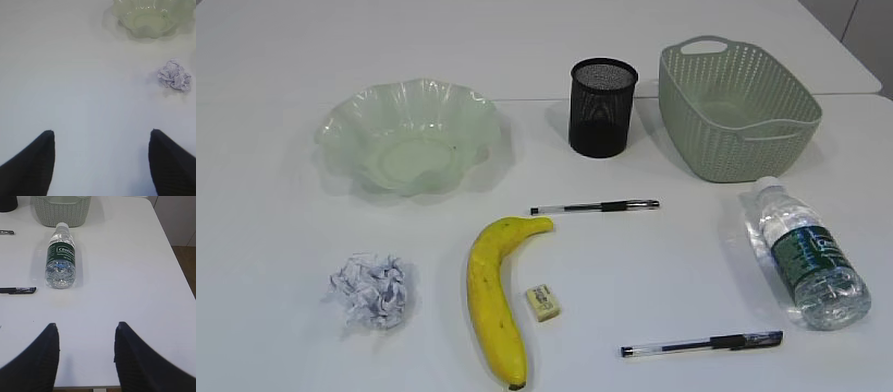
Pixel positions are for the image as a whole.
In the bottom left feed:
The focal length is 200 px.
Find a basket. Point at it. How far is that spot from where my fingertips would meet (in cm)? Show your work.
Where the fingertips would meet: at (86, 328), depth: about 12.1 cm
Basket: at (62, 209), depth: about 49.6 cm
Forward = object depth - fingertip depth = 49.6 - 12.1 = 37.5 cm
Right of the fingertips: about -6.3 cm
Down from the fingertips: about -21.3 cm
Total distance = sqrt(forward^2 + right^2 + down^2) = sqrt(37.5^2 + (-6.3)^2 + (-21.3)^2) = 43.6 cm
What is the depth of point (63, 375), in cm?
31.3
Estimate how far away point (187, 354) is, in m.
0.351
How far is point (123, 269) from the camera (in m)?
0.468
